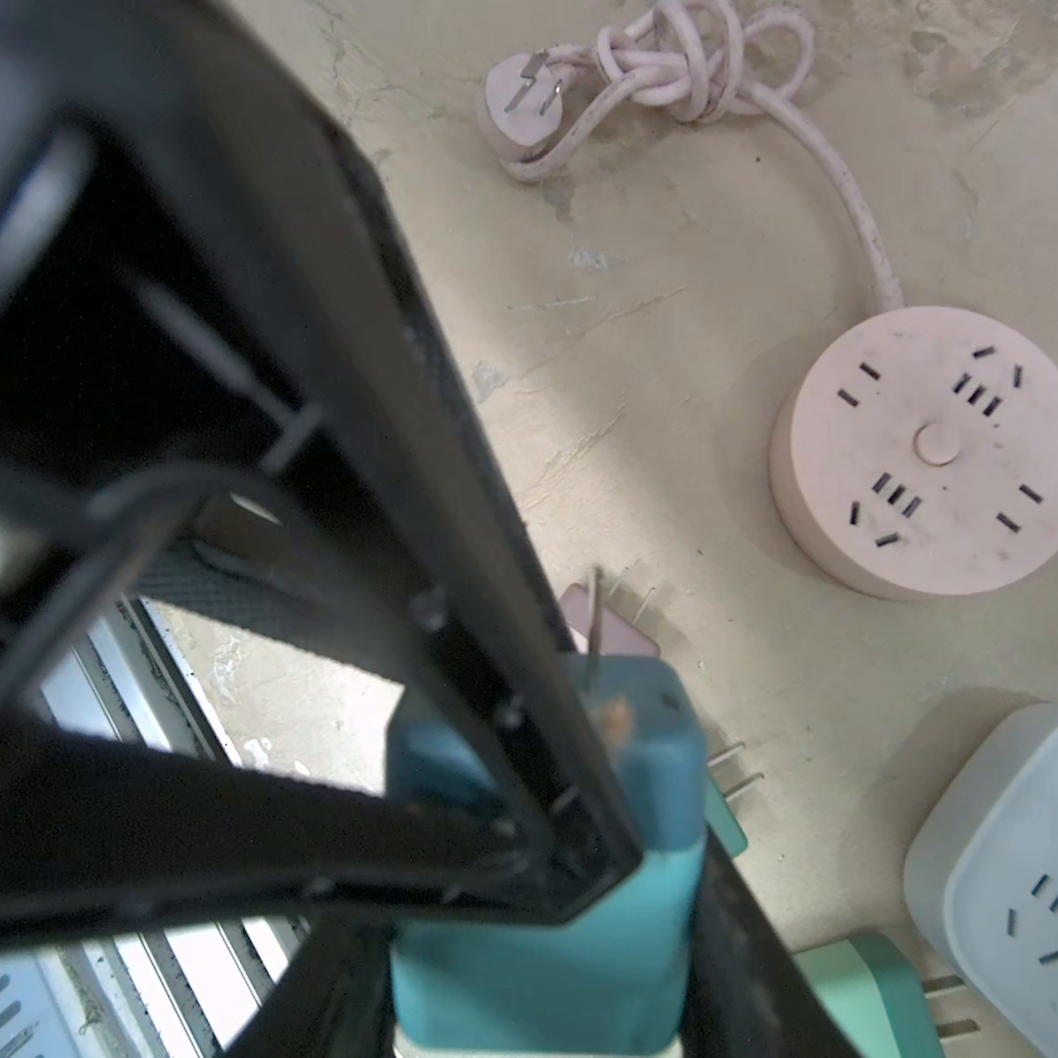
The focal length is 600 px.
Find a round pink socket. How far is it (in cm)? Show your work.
Position in the image: (930, 450)
Opposite edges: (930, 306), (930, 597)
Span in pixels = 597 - 306 = 291 px
Physical span ≈ 10.1 cm
Depth = focal length · physical span / span in pixels = 600 · 10.1 / 291 = 20.8 cm
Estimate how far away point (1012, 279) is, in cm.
24.8
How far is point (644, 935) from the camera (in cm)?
7.3
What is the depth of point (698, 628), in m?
0.24
